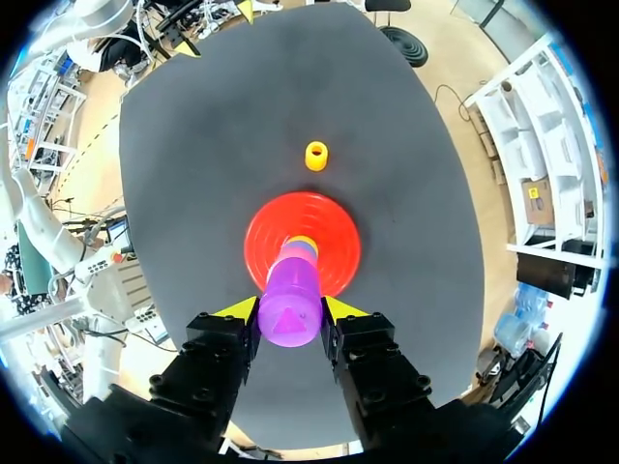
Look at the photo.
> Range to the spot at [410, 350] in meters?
roughly 0.30 m
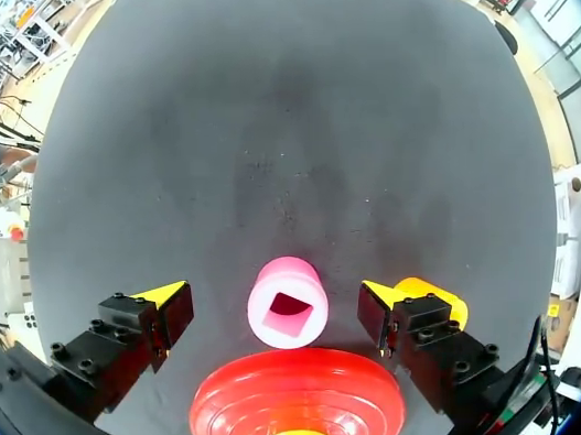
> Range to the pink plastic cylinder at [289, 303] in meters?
roughly 0.09 m
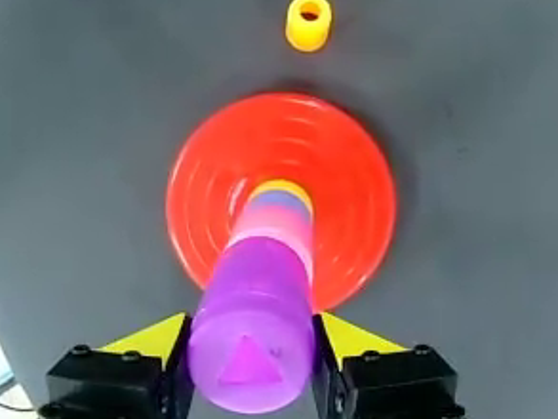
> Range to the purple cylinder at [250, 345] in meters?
roughly 0.12 m
